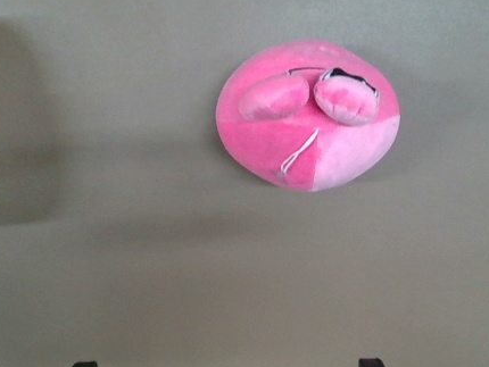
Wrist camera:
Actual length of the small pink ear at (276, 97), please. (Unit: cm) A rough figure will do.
Approximately 6 cm.
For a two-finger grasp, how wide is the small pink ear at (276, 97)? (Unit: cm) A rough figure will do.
Probably around 3 cm.
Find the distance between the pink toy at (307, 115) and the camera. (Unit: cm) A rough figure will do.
Its depth is about 38 cm.
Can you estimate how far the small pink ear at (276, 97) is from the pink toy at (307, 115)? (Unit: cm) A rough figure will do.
5 cm or so.
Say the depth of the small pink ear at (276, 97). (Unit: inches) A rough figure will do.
It's 13 in away.
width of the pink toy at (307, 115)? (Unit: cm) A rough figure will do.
17 cm, roughly.
